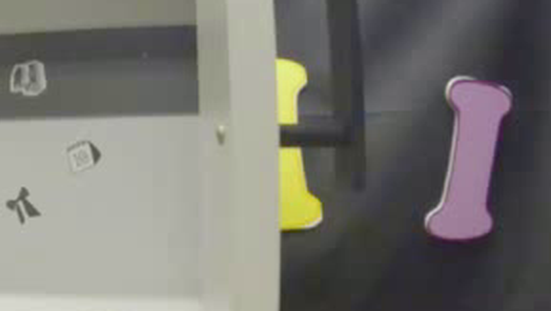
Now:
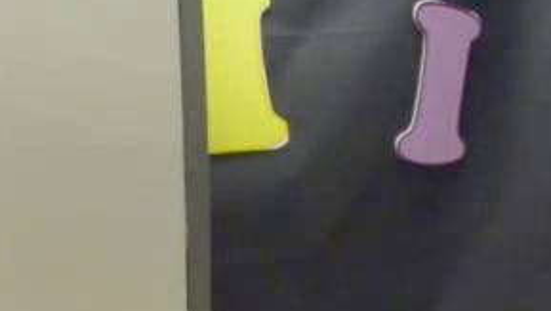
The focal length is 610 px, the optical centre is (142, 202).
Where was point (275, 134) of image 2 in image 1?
[309, 213]
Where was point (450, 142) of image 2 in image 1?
[479, 217]
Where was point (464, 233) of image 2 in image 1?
[489, 305]
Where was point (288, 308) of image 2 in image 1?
out of view
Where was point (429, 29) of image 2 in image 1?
[461, 106]
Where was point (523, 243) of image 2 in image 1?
out of view
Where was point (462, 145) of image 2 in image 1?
[490, 221]
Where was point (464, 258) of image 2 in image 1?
out of view
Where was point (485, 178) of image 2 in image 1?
[511, 251]
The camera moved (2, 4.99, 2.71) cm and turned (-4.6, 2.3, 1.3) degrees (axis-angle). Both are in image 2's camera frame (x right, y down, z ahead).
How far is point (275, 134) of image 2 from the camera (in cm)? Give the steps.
Same point in image 1: (309, 213)
Lens distortion: too large to triangulate
Depth ≈ 86.9 cm
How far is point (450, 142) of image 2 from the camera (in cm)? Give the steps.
Same point in image 1: (479, 217)
Lens distortion: too large to triangulate
Depth ≈ 87.4 cm
